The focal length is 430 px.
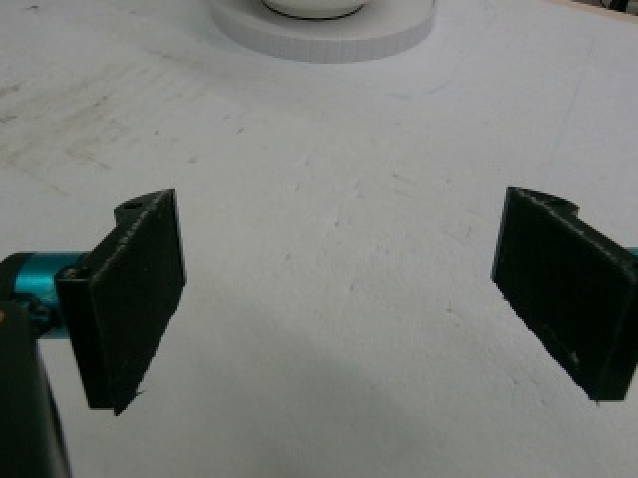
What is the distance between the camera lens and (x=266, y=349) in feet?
0.49

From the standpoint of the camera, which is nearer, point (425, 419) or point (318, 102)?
point (425, 419)

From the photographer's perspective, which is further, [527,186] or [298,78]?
[298,78]

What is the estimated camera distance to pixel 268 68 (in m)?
0.27

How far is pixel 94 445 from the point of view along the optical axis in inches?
5.00

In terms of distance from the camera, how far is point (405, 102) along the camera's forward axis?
0.827ft

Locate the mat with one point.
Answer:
(325, 34)

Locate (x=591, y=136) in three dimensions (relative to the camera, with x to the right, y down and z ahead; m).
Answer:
(0.148, -0.056, 0.239)

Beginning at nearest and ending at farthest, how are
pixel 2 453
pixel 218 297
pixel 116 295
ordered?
pixel 2 453 → pixel 116 295 → pixel 218 297

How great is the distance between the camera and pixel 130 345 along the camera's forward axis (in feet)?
0.27

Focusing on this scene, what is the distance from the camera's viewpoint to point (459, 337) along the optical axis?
157 millimetres

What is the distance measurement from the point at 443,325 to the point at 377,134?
114 millimetres

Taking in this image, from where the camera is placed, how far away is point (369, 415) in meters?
0.14

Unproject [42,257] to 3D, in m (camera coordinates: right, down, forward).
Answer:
(-0.054, 0.004, 0.082)

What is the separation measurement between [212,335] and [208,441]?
0.04m

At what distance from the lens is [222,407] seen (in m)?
0.14

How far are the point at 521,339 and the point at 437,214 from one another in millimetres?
64

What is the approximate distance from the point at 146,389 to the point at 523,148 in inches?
8.27
